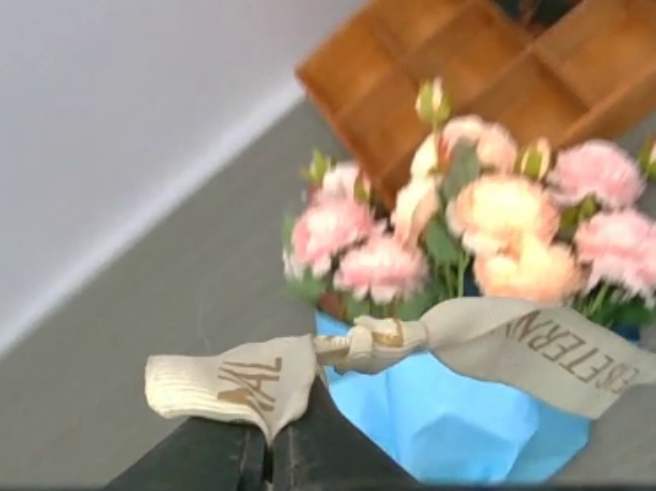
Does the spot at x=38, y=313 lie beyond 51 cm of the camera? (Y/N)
Y
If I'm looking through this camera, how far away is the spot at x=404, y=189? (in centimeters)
about 60.4 cm
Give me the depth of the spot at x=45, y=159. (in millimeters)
about 764 mm
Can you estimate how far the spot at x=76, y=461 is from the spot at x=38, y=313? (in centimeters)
about 20.4 cm
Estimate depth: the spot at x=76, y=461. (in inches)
about 31.3 in
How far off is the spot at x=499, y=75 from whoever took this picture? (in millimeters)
about 651 mm
